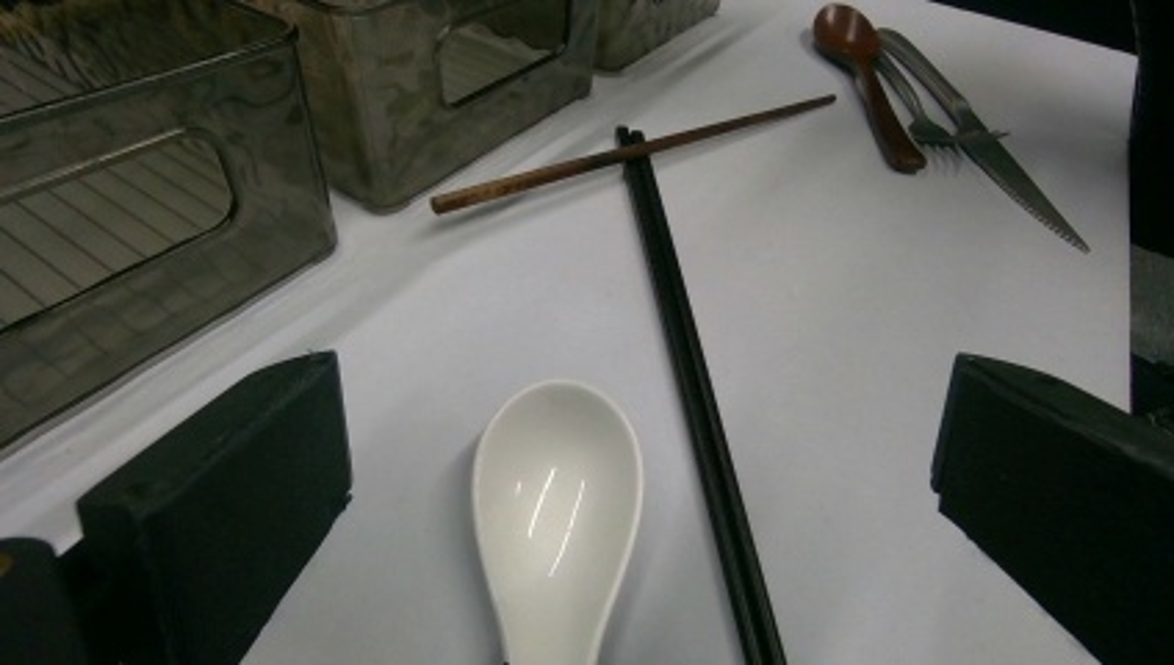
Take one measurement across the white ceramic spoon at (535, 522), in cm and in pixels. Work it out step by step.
Real size ≈ 3.9 cm
Edge pixels: (474, 522), (638, 522)
Apparent size = 638 − 474 = 164 px
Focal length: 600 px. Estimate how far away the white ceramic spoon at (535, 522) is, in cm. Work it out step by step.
Distance from the camera = focal length × real size ÷ apparent size = 600 × 3.9 ÷ 164 = 14.3 cm
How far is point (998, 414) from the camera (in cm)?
7.2
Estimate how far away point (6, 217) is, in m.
0.210
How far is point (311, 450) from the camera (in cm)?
7.3
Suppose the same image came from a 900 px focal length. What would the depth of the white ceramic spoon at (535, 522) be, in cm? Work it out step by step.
Distance from the camera = focal length × real size ÷ apparent size = 900 × 3.9 ÷ 164 = 21.4 cm
